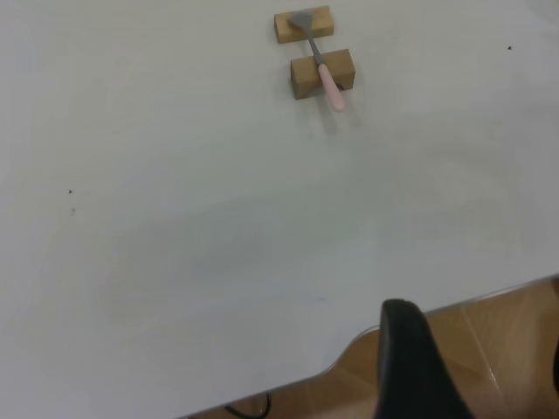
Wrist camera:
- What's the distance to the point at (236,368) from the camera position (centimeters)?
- 43.0 centimeters
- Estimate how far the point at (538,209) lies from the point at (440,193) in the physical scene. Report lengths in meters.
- 0.086 meters
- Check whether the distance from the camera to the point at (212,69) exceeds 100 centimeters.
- Nope
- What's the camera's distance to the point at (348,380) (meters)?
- 1.231 meters
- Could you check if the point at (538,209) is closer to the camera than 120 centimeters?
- Yep
